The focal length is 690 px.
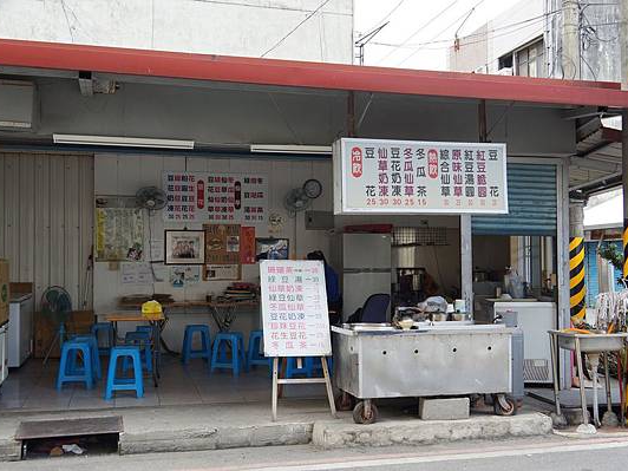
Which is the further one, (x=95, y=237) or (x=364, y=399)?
(x=95, y=237)

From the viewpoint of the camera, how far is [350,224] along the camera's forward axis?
1158 cm

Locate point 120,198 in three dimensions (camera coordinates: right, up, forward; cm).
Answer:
(-304, 58, 1092)

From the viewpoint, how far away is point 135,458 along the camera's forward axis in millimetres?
6143

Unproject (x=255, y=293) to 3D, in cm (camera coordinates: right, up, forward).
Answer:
(-94, -93, 1110)

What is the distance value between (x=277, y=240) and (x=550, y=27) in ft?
29.0

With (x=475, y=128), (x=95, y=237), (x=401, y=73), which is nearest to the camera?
(x=401, y=73)

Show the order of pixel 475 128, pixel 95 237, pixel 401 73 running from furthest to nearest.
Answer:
pixel 95 237
pixel 475 128
pixel 401 73

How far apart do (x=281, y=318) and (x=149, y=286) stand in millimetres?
4540

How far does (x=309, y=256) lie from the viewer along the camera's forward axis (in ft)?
37.2

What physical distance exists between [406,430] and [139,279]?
19.2ft

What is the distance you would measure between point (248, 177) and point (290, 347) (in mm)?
4883

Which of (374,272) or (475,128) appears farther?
(374,272)

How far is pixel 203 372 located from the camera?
9654 millimetres

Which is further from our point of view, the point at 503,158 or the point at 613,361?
the point at 613,361

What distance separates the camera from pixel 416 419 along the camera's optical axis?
692 centimetres

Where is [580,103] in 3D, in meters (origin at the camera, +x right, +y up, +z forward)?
(2.64, 1.31, 6.84)

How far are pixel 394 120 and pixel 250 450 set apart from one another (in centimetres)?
416

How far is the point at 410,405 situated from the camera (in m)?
7.58

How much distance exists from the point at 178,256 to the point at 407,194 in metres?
5.31

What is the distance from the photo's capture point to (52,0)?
1117 centimetres

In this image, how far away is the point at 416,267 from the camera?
1245 cm

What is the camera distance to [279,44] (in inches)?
471
